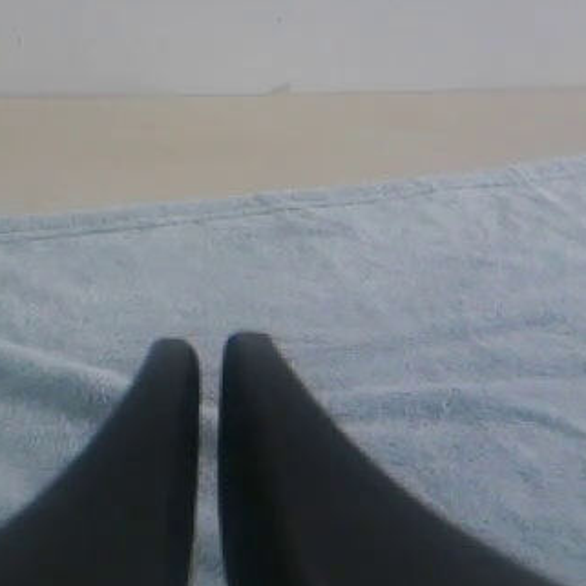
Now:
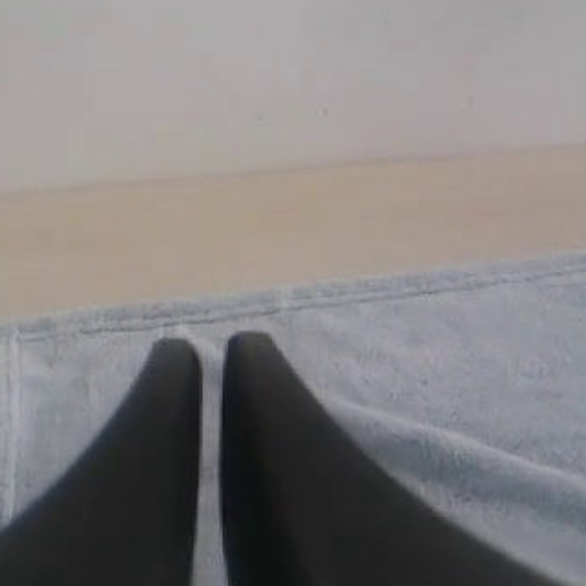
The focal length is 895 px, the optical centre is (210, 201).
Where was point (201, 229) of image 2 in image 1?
out of view
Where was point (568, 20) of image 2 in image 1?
out of view
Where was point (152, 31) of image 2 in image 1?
out of view
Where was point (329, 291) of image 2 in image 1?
[1, 227]
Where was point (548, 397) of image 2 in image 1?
[197, 334]
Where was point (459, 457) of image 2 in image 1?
[107, 394]
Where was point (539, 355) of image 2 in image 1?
[195, 294]
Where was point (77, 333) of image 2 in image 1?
out of view
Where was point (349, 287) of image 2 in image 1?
[23, 224]
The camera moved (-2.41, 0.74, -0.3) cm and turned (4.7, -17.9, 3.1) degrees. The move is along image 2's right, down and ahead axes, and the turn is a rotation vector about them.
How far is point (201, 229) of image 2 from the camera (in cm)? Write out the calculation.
Same point in image 1: out of view, so can't triangulate
Estimated depth ≈ 62.6 cm
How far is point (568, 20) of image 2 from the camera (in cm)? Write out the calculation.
Same point in image 1: out of view, so can't triangulate
Estimated depth ≈ 67.3 cm
